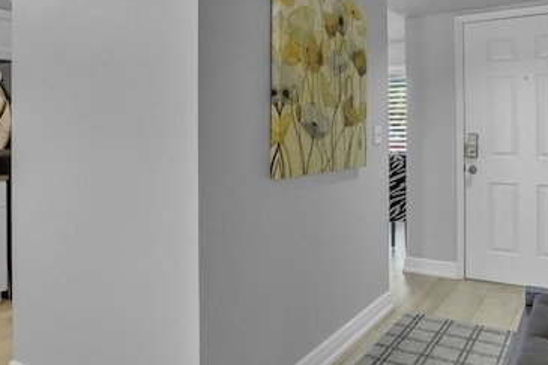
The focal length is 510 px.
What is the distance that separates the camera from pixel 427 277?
4.12m

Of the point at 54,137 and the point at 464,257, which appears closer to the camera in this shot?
the point at 54,137

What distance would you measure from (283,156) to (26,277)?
1249 mm

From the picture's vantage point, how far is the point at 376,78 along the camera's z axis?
311 centimetres

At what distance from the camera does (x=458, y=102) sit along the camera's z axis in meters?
3.91

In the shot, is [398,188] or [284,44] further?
[398,188]

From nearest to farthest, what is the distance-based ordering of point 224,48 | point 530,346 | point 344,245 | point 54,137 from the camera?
point 530,346
point 224,48
point 54,137
point 344,245

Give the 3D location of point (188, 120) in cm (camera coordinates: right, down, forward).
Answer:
(-29, -21, 176)

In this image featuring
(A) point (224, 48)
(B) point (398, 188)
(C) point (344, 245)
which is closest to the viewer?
(A) point (224, 48)

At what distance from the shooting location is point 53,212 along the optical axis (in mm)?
2211

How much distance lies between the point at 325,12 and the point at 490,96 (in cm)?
196

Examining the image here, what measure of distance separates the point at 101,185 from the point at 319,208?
103 centimetres

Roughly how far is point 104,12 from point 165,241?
0.90m

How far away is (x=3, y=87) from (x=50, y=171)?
1.68 meters

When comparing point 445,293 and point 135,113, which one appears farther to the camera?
point 445,293

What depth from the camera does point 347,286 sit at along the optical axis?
9.41 feet

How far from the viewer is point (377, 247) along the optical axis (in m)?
3.22

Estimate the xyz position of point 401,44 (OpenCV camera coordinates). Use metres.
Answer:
(1.68, -1.82, 6.49)

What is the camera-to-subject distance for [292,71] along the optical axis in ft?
7.21

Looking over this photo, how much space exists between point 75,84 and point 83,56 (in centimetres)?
12

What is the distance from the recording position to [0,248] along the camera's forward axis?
3662 millimetres

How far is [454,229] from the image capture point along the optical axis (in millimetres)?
4058

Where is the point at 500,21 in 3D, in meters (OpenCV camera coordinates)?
(1.71, -1.21, 3.68)
